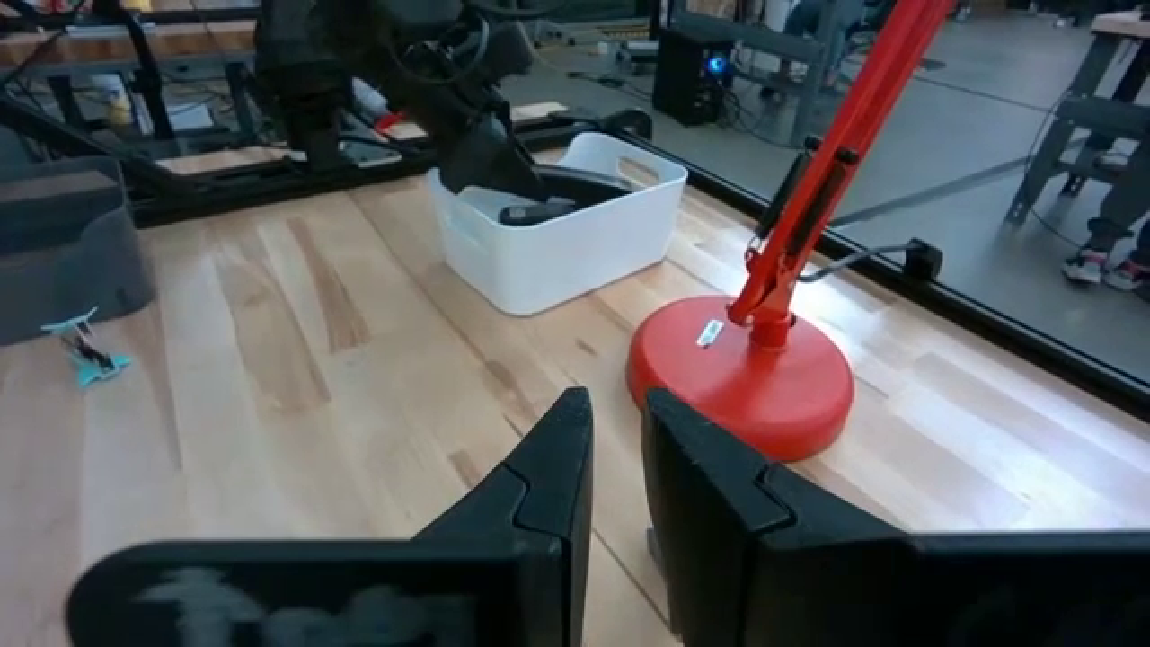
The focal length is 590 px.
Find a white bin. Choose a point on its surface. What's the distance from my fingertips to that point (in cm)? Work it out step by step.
Where the fingertips would meet: at (628, 420), depth ≈ 10.9 cm
White bin: at (541, 263), depth ≈ 43.7 cm
Ahead = object depth - fingertip depth = 43.7 - 10.9 = 32.8 cm
Right of the fingertips ≈ -3.3 cm
Down from the fingertips ≈ -6.1 cm
Total distance = √(ahead² + right² + down²) = √(32.8² + (-3.3)² + (-6.1)²) = 33.5 cm
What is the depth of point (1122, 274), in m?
2.278
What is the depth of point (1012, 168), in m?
3.197
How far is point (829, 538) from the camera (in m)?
0.059
